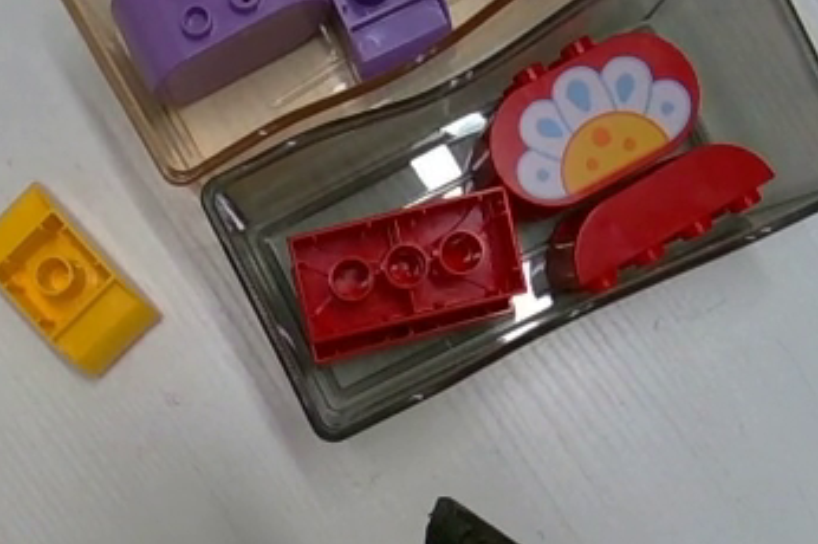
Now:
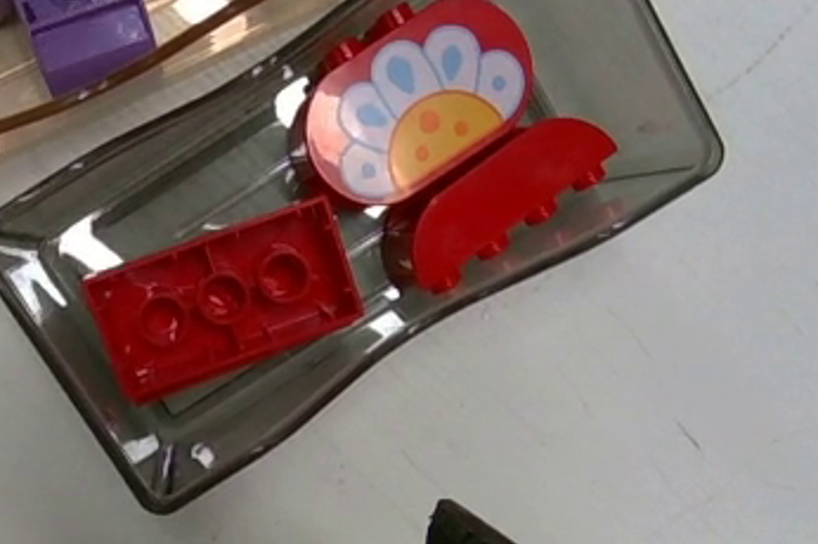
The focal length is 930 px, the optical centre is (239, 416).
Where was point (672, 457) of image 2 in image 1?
[810, 492]
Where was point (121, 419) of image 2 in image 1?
[303, 351]
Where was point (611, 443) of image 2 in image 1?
[748, 469]
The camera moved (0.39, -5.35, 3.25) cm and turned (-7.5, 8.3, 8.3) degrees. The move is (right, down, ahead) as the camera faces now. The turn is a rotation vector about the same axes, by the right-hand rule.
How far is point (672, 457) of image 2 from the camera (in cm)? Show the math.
Match in image 1: (810, 492)
Lens distortion: small
Corrected for the turn = (810, 492) rotated by (7.5, -8.3, -8.3) degrees = (636, 301)
Disparity in y = 301 - 457 = -156 px
Pixels from centre = 301 - 416 = -115 px
Depth = (focal length * move down - pixels from centre * move ahead) / disparity = (930 * (-5.35) - (-115) * 3.25) / (-156) = (-4975.5 - (-373.75)) / (-156) = -4601.75 / (-156) = 29.5 cm
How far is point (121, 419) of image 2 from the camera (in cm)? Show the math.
Match in image 1: (303, 351)
Lens distortion: small
Corrected for the turn = (303, 351) rotated by (7.5, -8.3, -8.3) degrees = (149, 228)
Disparity in y = 228 - 419 = -191 px
Pixels from centre = 228 - 416 = -188 px
Depth = (focal length * move down - pixels from centre * move ahead) / disparity = (930 * (-5.35) - (-188) * 3.25) / (-191) = (-4975.5 - (-611)) / (-191) = -4364.5 / (-191) = 22.9 cm
